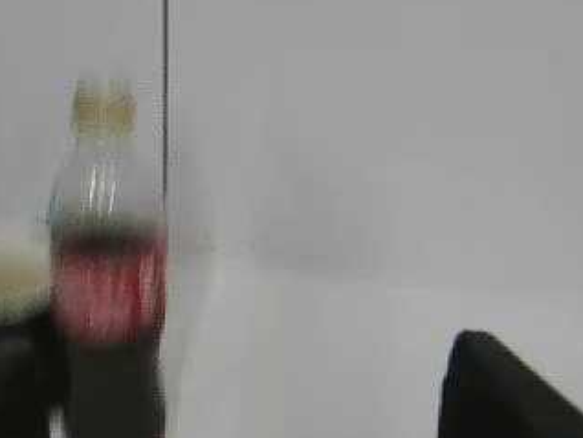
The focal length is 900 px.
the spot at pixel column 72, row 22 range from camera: 68 cm.
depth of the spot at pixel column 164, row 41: 68 cm.
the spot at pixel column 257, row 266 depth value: 77 cm.
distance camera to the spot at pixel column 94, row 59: 69 cm.
